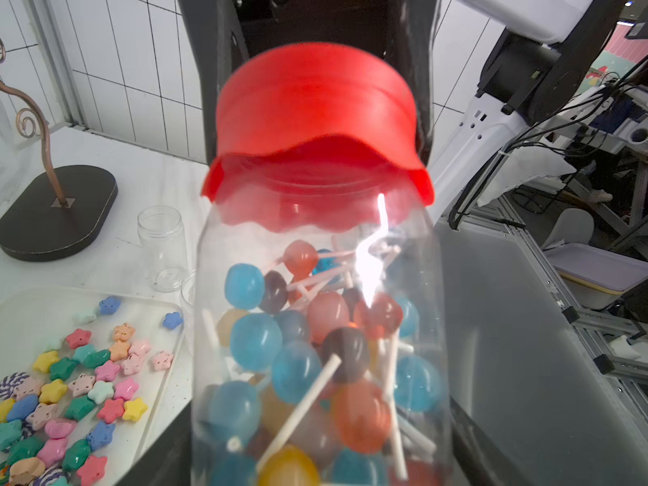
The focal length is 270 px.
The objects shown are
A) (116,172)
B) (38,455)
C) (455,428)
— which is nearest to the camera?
(455,428)

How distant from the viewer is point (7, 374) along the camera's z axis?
294mm

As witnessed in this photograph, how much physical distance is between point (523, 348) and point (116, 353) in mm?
681

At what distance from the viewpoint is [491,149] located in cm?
35.5

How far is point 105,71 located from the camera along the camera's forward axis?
0.620 metres

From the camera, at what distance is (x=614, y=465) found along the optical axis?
0.429 meters

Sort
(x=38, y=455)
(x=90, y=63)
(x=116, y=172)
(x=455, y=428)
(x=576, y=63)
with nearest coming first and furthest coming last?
(x=455, y=428), (x=38, y=455), (x=576, y=63), (x=116, y=172), (x=90, y=63)

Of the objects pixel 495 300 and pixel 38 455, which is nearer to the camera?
pixel 38 455

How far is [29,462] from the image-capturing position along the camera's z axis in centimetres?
24.6

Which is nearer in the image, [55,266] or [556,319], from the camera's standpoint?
[55,266]

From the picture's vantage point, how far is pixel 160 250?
37.1cm

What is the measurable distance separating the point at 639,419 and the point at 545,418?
0.218 metres

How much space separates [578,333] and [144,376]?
839 mm

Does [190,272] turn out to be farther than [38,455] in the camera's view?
Yes

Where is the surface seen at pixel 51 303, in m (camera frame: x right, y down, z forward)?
(-0.361, 0.076, 0.354)

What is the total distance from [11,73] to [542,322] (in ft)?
3.872

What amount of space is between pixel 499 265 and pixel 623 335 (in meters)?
0.282

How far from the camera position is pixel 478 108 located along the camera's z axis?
35.2cm

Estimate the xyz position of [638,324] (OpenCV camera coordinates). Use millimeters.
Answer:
(756, 183, 670)

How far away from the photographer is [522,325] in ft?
1.916

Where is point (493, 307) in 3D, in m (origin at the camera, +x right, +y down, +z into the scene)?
(0.363, 0.130, 0.597)

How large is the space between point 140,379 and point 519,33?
55.0cm

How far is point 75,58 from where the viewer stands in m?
0.604
